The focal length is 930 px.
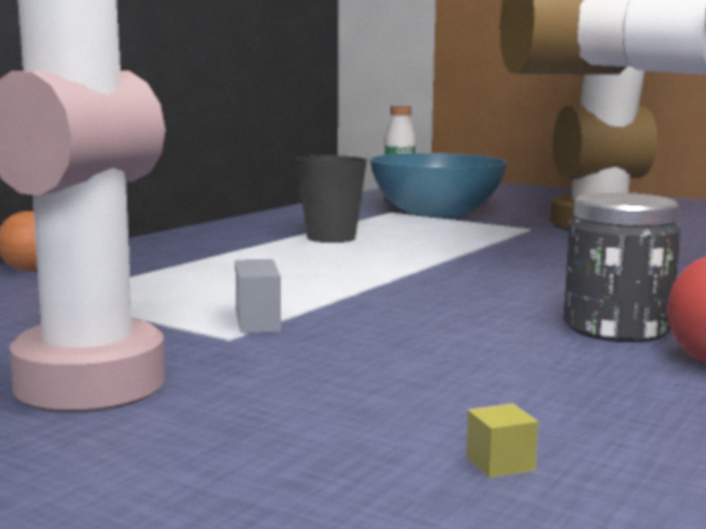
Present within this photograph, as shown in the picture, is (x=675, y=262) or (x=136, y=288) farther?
(x=136, y=288)

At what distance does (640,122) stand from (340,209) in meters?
0.386

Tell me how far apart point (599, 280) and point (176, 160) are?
889 millimetres

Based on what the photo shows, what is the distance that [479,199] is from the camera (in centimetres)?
119.8

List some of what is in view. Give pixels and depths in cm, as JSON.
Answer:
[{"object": "block", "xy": [258, 296], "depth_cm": 69.3}, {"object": "bowl", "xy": [438, 183], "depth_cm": 116.0}, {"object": "cube", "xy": [501, 439], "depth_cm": 45.9}, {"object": "jar", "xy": [621, 266], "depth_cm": 66.7}]

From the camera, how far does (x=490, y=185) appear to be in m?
1.190

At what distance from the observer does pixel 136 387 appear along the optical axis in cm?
55.4

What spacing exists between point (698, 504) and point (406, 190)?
0.780m

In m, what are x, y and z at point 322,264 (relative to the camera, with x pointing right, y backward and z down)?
(-0.030, -0.929, 0.000)

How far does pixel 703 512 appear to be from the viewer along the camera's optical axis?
42.6 cm

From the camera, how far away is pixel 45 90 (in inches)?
19.89

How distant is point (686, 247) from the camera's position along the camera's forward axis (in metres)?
1.043

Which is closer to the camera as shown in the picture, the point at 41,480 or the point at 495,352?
the point at 41,480

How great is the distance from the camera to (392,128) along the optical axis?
1.321 m

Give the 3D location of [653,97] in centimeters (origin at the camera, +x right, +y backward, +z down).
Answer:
(46.0, -141.8, -25.7)

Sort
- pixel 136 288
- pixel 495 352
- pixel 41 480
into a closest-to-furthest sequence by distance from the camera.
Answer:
pixel 41 480, pixel 495 352, pixel 136 288

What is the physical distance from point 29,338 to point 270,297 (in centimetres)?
18.6

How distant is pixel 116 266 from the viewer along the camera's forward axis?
0.553 meters
